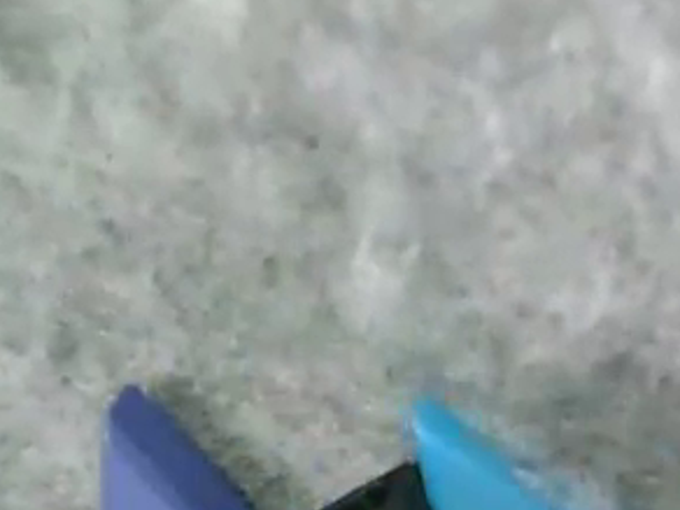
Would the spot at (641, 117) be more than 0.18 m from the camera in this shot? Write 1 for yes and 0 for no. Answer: 0
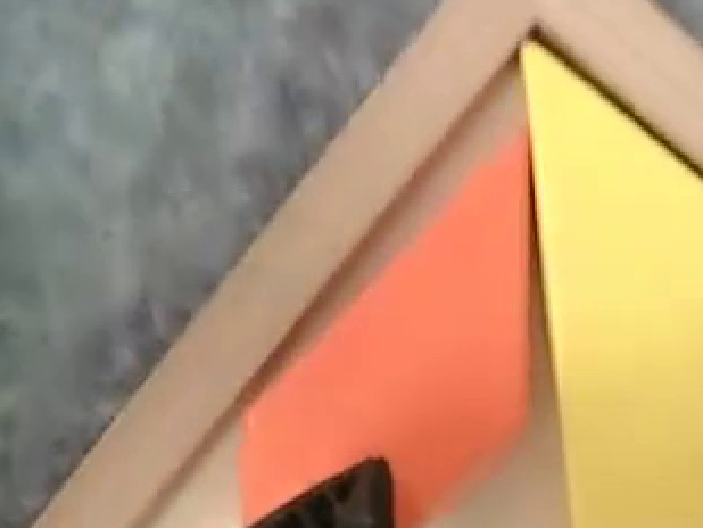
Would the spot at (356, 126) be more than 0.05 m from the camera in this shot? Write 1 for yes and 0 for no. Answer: 1
